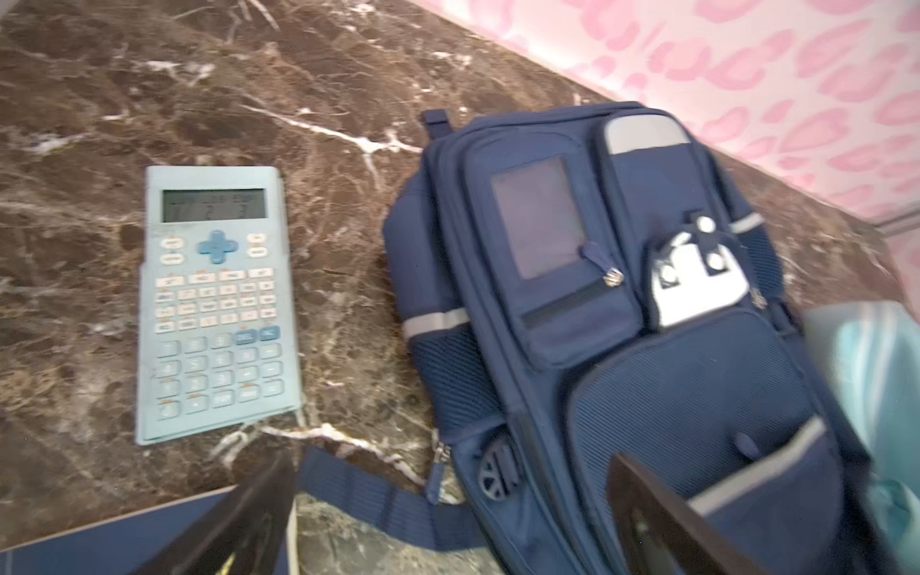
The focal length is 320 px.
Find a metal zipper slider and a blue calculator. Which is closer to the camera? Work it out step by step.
Metal zipper slider: at (592, 252), depth ≈ 25.1 cm
Blue calculator: at (218, 366), depth ≈ 19.0 cm
Comparison: 19.0 < 25.1
Closer to the camera: blue calculator
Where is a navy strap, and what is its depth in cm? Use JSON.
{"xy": [439, 528], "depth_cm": 21.0}
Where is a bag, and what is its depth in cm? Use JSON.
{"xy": [602, 334], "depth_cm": 23.3}
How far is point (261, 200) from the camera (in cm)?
22.9
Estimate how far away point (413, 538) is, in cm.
20.5
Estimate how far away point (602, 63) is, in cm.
42.7
